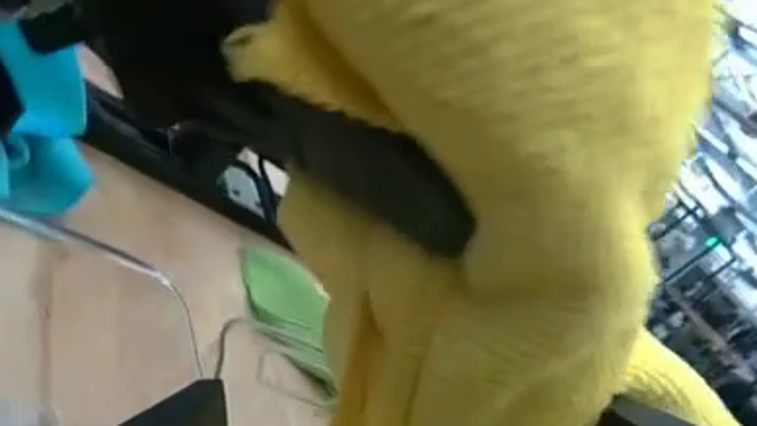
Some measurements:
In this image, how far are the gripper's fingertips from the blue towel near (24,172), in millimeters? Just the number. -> 389
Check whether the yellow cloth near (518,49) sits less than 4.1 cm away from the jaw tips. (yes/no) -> No.
